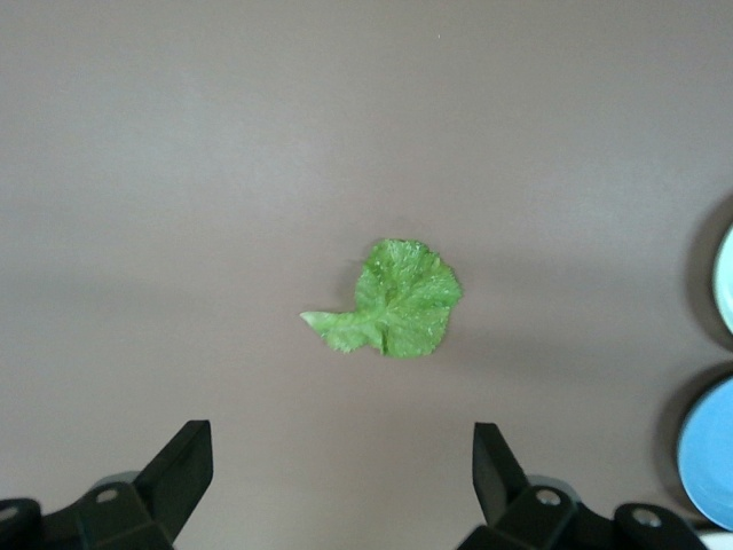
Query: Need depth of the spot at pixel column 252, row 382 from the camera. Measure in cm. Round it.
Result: 51 cm
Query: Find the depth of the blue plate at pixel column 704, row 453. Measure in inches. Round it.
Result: 19 in
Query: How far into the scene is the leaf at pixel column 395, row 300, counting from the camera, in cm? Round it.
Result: 48 cm
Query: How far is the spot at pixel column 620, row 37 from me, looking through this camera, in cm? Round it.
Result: 44 cm
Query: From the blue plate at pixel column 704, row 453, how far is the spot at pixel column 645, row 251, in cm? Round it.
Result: 24 cm
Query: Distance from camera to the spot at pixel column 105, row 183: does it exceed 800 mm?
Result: Nope
